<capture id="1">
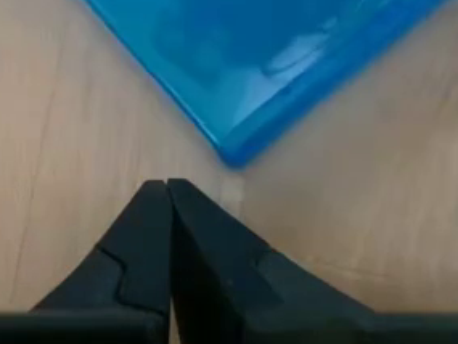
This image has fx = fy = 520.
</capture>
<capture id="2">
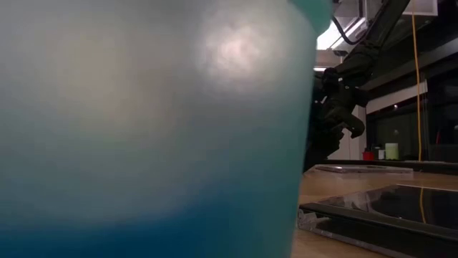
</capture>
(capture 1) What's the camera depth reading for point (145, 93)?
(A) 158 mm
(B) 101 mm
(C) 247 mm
(B)
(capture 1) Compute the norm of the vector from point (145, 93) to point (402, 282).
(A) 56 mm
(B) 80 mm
(A)
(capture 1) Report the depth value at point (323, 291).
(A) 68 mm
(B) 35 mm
(A)
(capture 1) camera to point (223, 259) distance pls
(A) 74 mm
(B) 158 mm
(A)
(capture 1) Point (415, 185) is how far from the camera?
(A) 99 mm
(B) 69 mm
(A)
